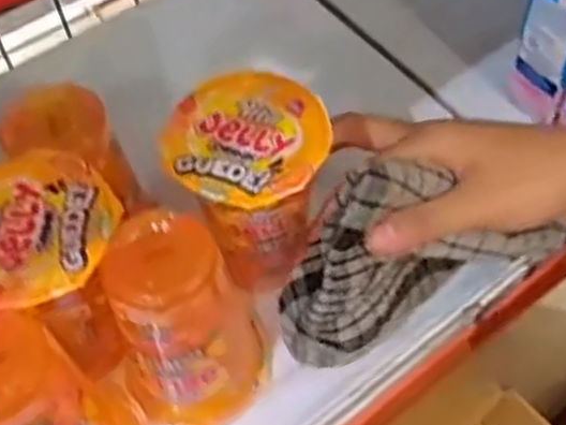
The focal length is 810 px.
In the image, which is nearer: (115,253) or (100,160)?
(115,253)

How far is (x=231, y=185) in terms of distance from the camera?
341 millimetres

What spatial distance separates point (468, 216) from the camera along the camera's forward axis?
1.195ft

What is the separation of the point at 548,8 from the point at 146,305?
261 mm

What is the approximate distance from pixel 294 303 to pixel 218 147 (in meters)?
0.07

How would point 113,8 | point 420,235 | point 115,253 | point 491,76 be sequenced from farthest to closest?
point 113,8 > point 491,76 > point 420,235 > point 115,253

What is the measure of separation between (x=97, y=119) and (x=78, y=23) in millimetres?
218

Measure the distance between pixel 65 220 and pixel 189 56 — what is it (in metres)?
0.21

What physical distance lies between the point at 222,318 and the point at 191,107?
93 millimetres

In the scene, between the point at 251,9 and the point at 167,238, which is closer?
the point at 167,238

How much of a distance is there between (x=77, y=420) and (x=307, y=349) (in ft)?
0.32

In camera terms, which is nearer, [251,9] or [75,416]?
[75,416]

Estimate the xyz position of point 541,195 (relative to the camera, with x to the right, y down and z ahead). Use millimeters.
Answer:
(116, -7, 355)

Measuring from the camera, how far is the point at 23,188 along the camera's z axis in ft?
1.13

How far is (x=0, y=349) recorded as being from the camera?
1.014ft

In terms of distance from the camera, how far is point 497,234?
1.219 ft

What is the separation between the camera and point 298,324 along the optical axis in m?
0.36

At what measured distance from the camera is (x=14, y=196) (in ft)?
1.12

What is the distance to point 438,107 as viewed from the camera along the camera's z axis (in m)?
0.50

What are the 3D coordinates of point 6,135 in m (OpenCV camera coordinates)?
(-0.119, -0.034, 0.367)

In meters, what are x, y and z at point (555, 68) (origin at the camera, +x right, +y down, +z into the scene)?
(0.153, -0.081, 0.441)

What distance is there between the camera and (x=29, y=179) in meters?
0.34

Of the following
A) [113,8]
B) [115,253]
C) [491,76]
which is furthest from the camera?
[113,8]
